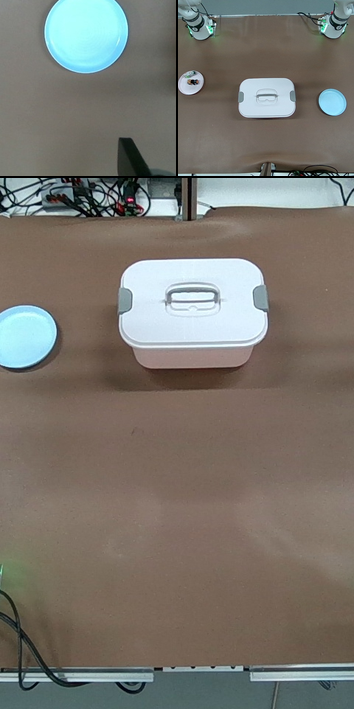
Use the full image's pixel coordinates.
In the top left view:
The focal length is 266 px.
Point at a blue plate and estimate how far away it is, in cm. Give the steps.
Position in the image: (85, 30)
Opposite edges: (44, 31), (128, 31)
Size in the image = 128 - 44 = 84 px
Physical size ≈ 18.8 cm
Depth = focal length · physical size / size in the image = 266 · 18.8 / 84 = 59.5 cm
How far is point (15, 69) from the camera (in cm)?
61.8
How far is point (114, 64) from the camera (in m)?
0.621
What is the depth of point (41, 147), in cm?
64.5
